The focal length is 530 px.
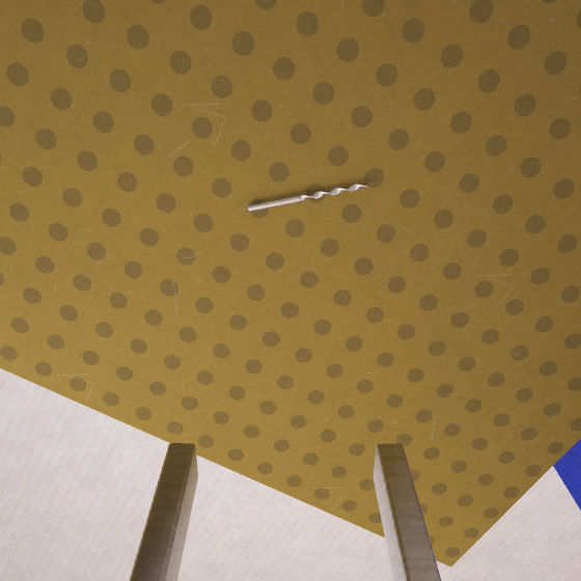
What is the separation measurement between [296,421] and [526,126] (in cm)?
22.6

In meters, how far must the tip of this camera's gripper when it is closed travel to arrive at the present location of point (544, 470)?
0.326

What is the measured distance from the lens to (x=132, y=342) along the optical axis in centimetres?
33.4

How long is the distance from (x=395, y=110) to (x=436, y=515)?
287mm

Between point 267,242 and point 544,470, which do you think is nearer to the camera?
point 267,242

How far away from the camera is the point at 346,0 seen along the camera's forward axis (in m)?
0.255

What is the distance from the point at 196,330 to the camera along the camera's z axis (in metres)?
0.330

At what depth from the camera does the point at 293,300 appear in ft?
1.051

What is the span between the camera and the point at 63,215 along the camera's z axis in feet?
0.986

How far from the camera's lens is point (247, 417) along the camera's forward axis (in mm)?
356

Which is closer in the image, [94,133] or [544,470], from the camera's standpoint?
[94,133]

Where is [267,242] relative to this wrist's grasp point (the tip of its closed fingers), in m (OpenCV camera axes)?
(-0.012, -0.064, 0.191)

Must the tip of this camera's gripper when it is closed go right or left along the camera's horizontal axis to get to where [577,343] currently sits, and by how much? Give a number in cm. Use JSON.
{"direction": "right", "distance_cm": 17.9}

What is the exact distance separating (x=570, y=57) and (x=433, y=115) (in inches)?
2.77

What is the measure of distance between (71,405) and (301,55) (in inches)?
49.48

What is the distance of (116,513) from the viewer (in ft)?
4.815

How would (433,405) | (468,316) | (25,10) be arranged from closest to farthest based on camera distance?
(25,10) → (468,316) → (433,405)

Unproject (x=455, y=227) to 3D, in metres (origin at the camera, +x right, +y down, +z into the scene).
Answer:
(0.094, -0.035, 0.301)

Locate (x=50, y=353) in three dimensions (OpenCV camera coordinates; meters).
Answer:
(-0.153, 0.040, 0.338)

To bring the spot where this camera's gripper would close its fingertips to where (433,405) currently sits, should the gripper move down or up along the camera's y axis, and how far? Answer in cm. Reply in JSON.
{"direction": "down", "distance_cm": 4.0}

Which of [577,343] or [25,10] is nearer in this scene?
[25,10]

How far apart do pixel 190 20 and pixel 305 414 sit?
24.2 centimetres

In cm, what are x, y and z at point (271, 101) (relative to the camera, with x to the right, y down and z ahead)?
(-1.0, -9.8, 27.4)

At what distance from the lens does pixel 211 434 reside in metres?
0.362

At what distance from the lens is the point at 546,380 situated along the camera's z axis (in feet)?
1.120

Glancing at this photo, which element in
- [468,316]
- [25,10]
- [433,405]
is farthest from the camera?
[433,405]

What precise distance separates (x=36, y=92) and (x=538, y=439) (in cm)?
37.2
